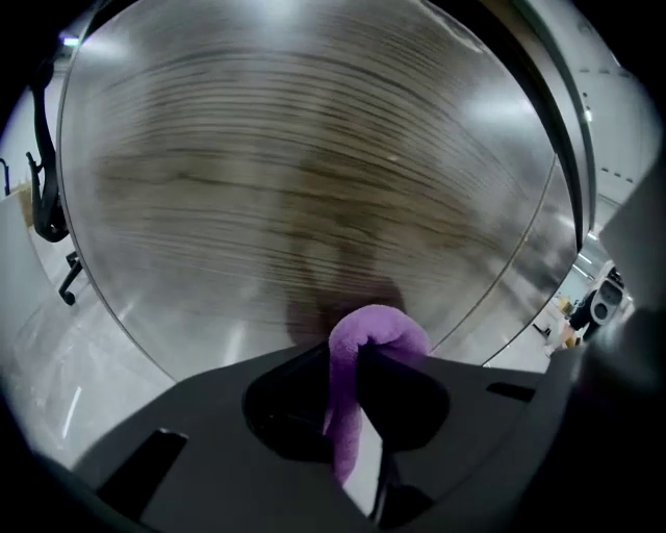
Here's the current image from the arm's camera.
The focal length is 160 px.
- Is the purple cloth seen at (364, 324) more than 0.14 m from where the picture was taken?
- no
- The surface at (411, 325) is how far from the camera?
- around 0.091 m
- Pick the farther one: the surface at (407, 329) or the surface at (447, 333).
- the surface at (447, 333)
